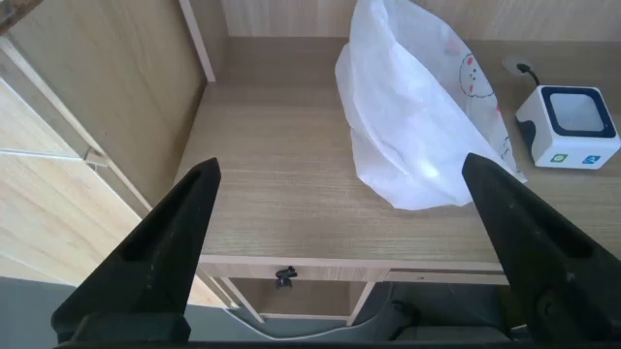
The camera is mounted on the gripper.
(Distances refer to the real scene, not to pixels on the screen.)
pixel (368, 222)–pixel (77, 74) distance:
37.1 cm.
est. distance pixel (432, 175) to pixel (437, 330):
82.7 cm.
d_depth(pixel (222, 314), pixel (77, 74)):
73.1 cm.
